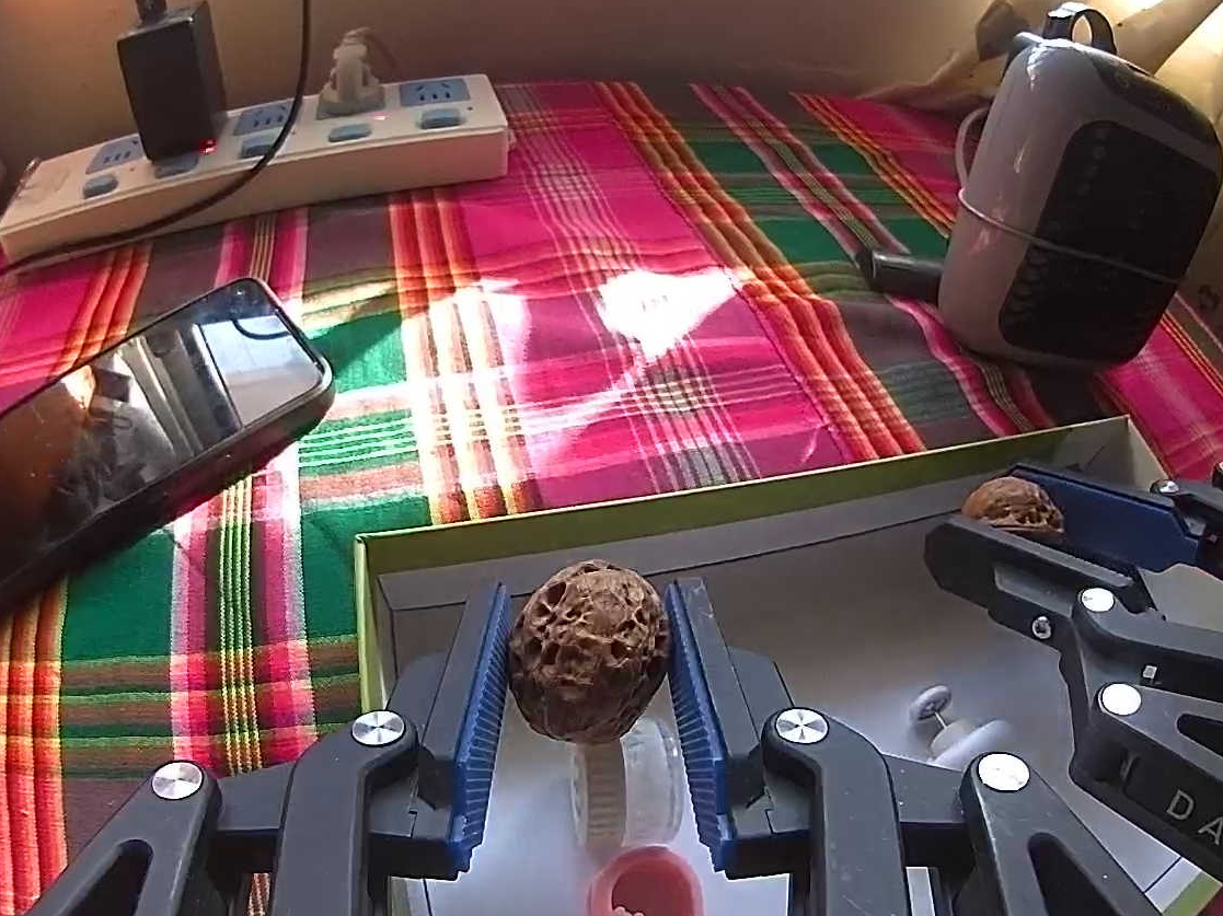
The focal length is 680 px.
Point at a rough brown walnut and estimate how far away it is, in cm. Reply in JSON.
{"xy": [587, 652], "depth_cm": 10.0}
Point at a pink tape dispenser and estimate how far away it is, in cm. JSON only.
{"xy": [642, 900], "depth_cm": 10.5}
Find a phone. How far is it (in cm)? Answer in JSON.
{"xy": [168, 416], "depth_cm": 17.6}
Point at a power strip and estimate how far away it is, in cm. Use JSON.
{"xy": [435, 129], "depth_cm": 27.0}
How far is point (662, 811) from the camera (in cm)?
11.1
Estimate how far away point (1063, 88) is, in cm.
15.8
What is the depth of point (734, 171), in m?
0.319
